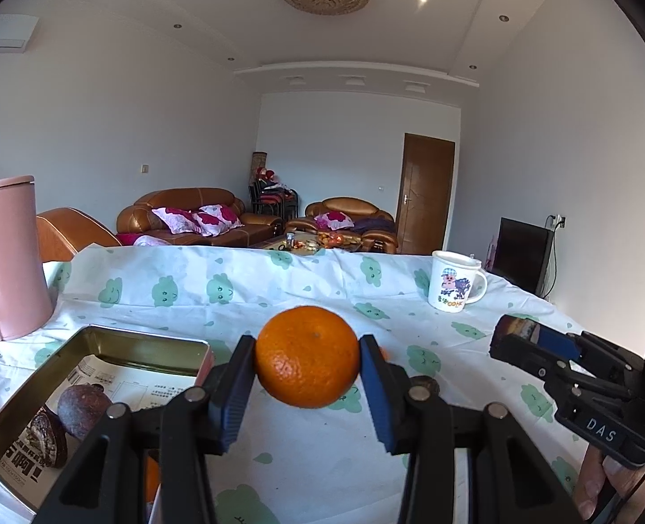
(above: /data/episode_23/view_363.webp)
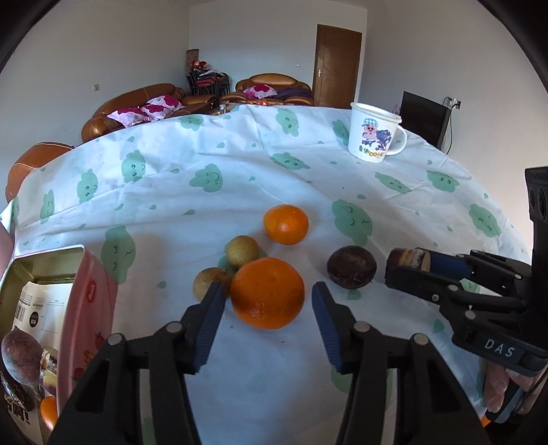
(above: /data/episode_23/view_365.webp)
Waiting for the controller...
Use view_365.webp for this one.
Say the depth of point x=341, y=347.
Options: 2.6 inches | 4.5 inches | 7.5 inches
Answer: 2.6 inches
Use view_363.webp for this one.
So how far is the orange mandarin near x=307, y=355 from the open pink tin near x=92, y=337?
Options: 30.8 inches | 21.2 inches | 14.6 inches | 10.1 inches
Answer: 10.1 inches
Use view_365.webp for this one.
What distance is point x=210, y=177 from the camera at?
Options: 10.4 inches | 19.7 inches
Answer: 10.4 inches
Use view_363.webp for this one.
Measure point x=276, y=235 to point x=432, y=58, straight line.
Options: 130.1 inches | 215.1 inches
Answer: 130.1 inches
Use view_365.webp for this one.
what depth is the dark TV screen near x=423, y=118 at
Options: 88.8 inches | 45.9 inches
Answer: 45.9 inches
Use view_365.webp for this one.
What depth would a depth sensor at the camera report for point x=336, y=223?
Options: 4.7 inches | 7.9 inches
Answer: 7.9 inches
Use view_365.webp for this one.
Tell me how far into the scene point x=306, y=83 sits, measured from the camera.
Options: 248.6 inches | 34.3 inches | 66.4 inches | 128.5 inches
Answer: 128.5 inches
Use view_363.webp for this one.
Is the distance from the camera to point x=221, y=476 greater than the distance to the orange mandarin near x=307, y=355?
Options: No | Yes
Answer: Yes
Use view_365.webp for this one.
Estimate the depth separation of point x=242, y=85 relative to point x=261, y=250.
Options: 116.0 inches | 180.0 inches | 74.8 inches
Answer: 116.0 inches
